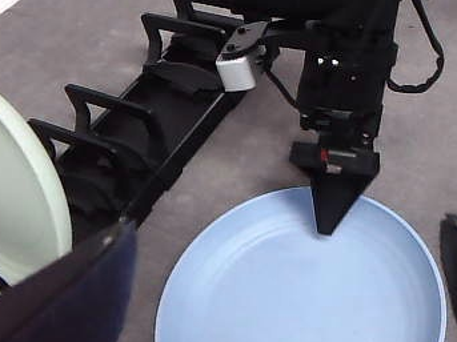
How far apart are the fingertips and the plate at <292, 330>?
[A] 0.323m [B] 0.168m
A
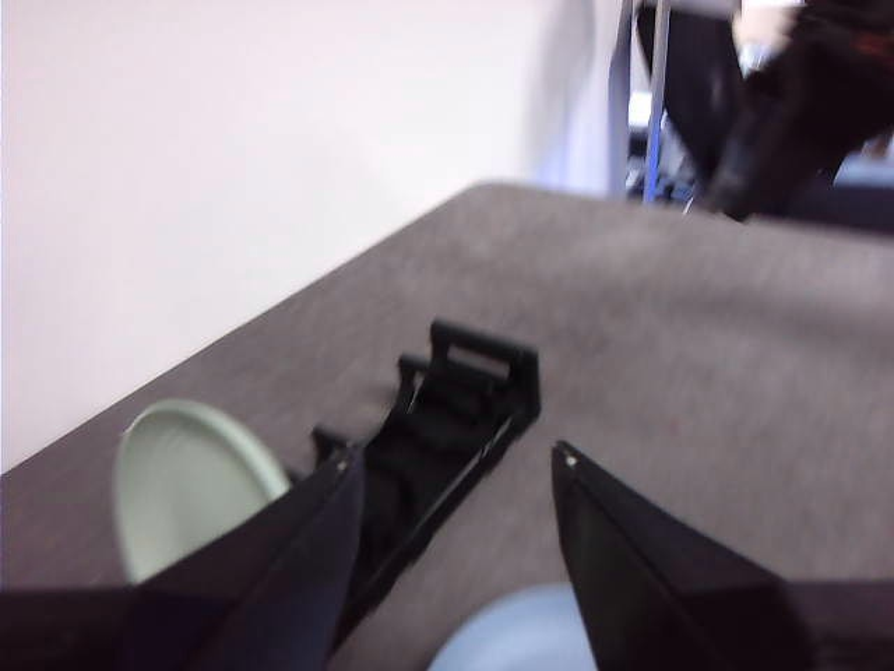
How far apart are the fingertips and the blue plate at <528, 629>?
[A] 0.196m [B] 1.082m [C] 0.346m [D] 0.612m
C
